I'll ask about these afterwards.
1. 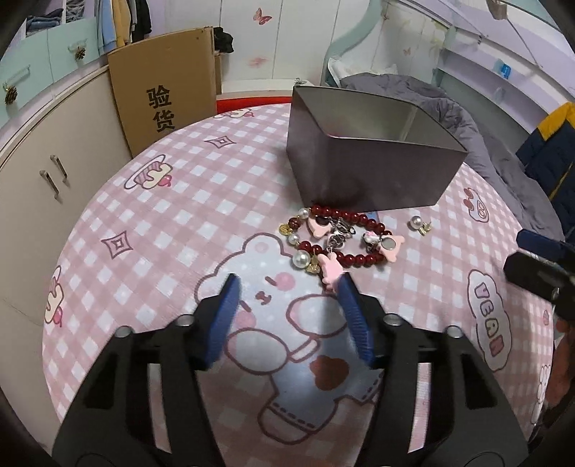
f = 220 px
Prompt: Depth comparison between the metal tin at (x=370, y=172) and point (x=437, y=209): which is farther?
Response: Point (x=437, y=209).

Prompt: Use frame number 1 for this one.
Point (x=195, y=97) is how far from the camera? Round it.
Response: 30 inches.

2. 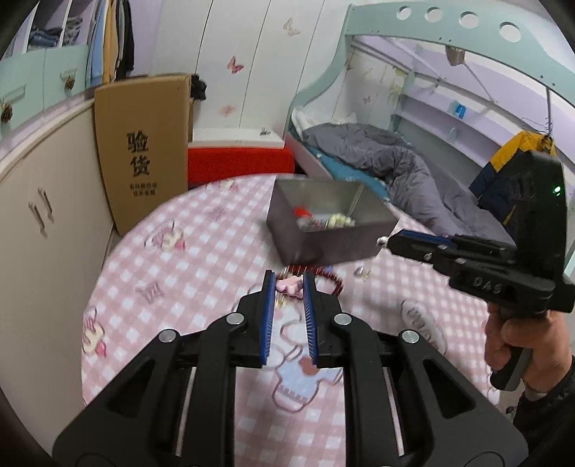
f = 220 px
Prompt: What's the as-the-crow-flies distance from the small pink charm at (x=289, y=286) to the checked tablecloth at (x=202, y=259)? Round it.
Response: 4 inches.

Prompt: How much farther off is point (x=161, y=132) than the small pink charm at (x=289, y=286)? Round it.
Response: 22 inches.

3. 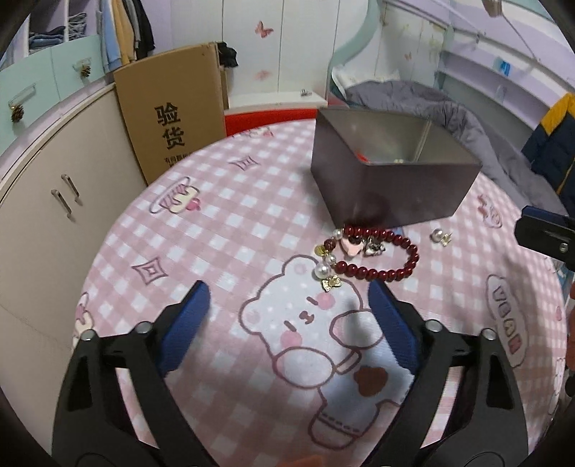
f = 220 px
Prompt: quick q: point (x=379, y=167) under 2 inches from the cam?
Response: No.

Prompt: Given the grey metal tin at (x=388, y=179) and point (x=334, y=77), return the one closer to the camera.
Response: The grey metal tin at (x=388, y=179).

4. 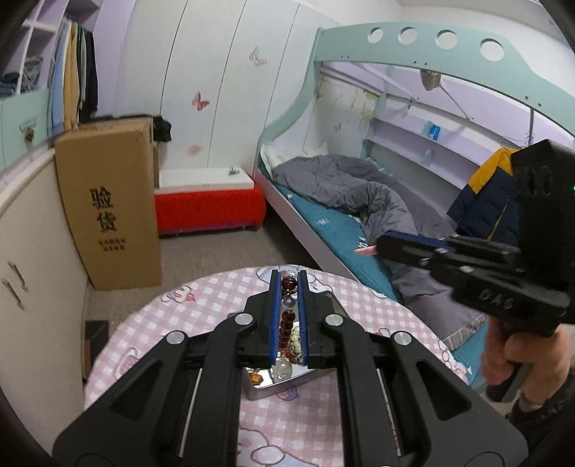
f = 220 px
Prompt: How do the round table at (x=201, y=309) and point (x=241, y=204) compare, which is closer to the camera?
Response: The round table at (x=201, y=309).

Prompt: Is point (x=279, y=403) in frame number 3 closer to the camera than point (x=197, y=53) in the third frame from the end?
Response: Yes.

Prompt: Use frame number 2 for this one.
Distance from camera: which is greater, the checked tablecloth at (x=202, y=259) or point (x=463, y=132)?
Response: Point (x=463, y=132).

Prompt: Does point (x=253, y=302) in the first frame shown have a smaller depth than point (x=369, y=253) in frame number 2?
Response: Yes.

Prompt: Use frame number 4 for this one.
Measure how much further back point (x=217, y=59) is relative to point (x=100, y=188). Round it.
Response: 19 inches.

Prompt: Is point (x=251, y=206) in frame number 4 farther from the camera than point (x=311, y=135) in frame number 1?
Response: Yes.

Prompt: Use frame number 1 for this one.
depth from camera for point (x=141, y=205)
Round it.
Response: 6 inches.

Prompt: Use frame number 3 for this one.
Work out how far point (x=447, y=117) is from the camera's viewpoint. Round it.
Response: 33 inches.

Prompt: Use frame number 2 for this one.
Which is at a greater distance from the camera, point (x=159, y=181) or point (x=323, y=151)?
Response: Point (x=323, y=151).

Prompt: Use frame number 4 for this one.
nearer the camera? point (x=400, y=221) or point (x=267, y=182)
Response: Point (x=400, y=221).

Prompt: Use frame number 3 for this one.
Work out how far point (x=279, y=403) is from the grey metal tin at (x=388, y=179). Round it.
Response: 6 inches.

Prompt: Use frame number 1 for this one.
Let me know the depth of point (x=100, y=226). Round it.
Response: 5 inches.

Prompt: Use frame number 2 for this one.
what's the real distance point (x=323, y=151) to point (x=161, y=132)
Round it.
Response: 39 inches.

